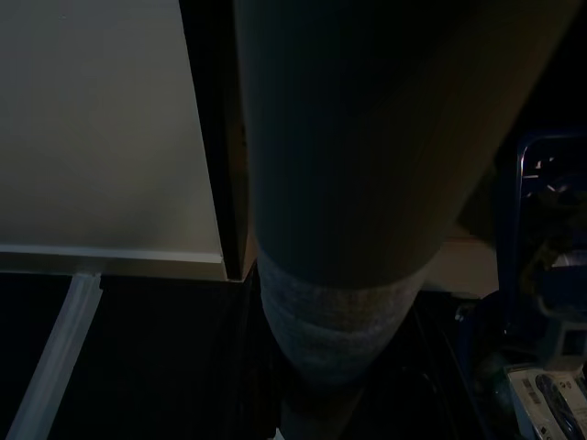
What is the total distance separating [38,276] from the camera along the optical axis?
83.8cm

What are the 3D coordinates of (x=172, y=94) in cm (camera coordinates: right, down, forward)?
(-16.0, -16.1, 48.0)

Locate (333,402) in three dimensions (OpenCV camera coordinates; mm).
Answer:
(7, 36, 73)

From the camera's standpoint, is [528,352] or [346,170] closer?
[346,170]

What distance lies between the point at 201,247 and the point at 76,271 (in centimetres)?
30.2

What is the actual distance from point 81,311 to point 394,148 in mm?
911

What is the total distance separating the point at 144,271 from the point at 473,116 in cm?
87.8

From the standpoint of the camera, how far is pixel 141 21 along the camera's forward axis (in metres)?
0.405

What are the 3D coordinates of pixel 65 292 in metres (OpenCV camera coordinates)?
(-0.510, 0.161, 0.820)

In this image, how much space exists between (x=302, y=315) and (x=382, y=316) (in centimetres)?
1.3

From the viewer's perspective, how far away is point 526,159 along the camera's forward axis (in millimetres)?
464

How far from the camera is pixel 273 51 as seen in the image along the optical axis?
0.165 feet

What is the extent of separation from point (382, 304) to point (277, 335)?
1.9 centimetres

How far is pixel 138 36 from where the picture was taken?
0.419m

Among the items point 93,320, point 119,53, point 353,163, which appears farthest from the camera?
point 93,320

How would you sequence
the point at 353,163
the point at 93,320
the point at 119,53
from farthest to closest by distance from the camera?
the point at 93,320, the point at 119,53, the point at 353,163

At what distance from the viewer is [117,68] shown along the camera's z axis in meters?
0.451

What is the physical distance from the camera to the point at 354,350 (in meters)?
0.063

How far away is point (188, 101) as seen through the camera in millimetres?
487

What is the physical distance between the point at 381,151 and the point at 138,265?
857 millimetres

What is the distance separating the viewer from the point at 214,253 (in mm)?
805

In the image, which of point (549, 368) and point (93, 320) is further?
point (93, 320)
